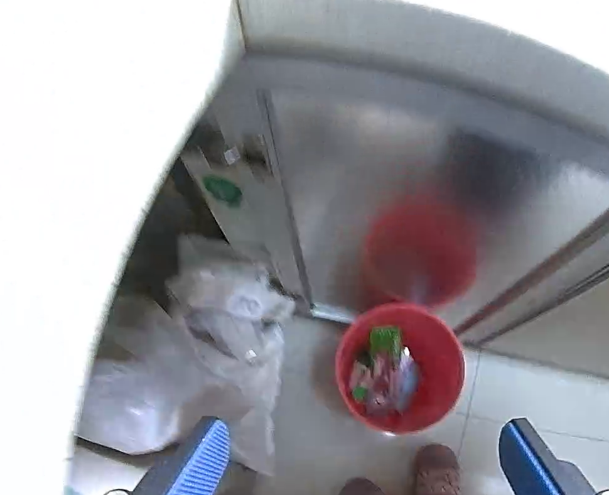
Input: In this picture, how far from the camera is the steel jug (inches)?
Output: Not in this picture
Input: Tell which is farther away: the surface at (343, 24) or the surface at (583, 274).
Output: The surface at (583, 274)
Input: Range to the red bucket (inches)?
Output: 26.0 inches
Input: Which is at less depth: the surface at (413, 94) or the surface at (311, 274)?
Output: The surface at (413, 94)
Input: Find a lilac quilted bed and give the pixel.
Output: Not in the image
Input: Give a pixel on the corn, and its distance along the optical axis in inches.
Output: Not in the image
